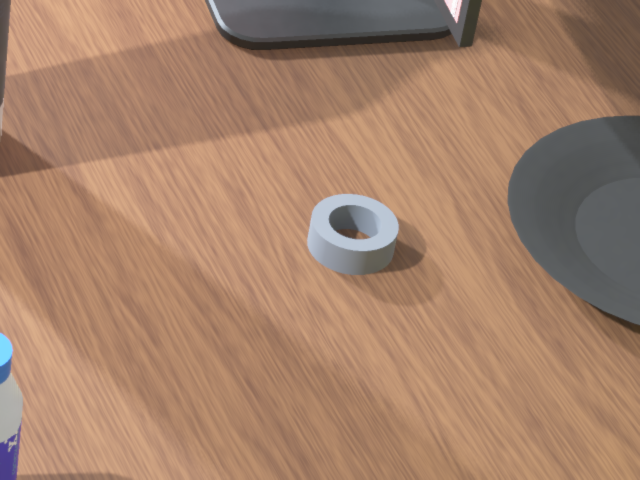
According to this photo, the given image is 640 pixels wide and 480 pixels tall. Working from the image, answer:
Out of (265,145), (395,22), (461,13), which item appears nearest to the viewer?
(461,13)

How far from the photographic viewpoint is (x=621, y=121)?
1598 millimetres

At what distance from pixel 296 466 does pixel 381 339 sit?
12.0 cm

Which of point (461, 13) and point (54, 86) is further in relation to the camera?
point (54, 86)

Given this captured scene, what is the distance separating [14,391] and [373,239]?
31.0cm

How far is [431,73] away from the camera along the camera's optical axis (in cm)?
164.0

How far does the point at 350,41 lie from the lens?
5.405ft

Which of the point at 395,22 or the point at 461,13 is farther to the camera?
the point at 395,22

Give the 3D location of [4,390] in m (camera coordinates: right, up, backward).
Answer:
(-0.156, -0.074, -1.224)

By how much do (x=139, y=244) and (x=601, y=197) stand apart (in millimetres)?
299

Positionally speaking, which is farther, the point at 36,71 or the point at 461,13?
the point at 36,71

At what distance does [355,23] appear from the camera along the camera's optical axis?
1654 millimetres

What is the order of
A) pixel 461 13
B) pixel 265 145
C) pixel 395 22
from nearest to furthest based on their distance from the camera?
1. pixel 461 13
2. pixel 265 145
3. pixel 395 22

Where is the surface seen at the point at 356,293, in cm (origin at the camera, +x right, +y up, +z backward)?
(2.1, -3.1, -146.1)

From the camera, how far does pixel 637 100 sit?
1649 millimetres

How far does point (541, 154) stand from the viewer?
1561 mm

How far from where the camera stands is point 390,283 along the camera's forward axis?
1472 mm

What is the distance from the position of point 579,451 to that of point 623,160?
0.866 feet

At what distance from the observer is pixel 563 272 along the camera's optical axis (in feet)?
4.846

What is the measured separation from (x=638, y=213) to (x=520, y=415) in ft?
0.681

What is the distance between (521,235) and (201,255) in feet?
0.635

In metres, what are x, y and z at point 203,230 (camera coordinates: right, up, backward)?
(-0.070, 0.006, -1.485)

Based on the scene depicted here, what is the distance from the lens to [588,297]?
4.786 feet
